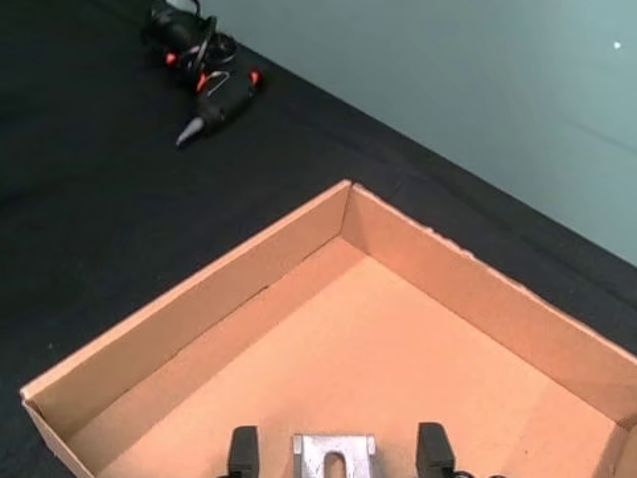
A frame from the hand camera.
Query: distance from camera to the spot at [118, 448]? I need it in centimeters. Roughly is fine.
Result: It's roughly 21 cm from the lens.
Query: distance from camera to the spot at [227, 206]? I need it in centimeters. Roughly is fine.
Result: It's roughly 33 cm from the lens.
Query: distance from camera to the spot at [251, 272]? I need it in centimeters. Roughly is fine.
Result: It's roughly 27 cm from the lens.
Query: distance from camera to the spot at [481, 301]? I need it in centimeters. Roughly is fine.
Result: It's roughly 28 cm from the lens.
